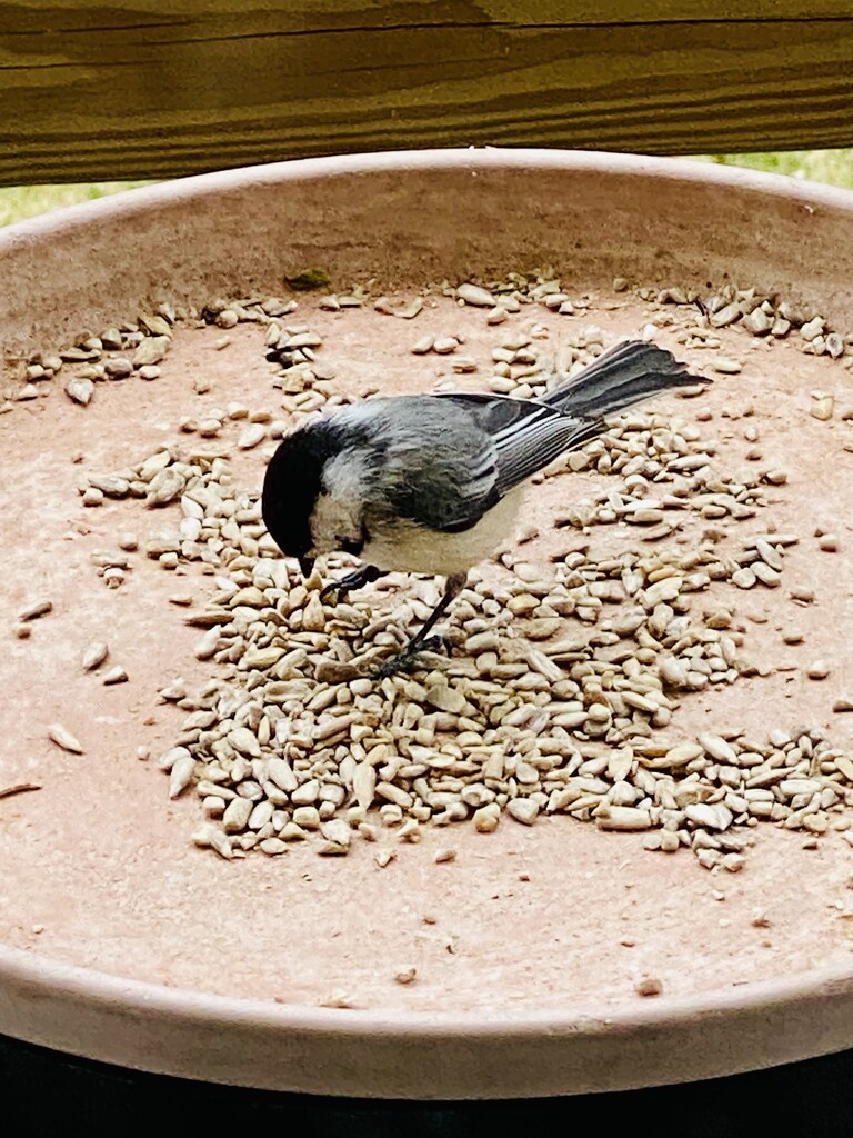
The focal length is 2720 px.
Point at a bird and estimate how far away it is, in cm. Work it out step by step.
Location: (439, 472)
Opposite edges: (279, 543), (684, 363)
Apparent size = sqrt((684 - 279)**2 + (543 - 363)**2) = 443 px
True size ~ 11.2 cm
Depth = focal length * true size / apparent size = 2720 * 11.2 / 443 = 68.8 cm
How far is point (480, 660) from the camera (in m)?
0.701
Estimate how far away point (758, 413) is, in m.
0.800
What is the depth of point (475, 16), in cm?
90.3
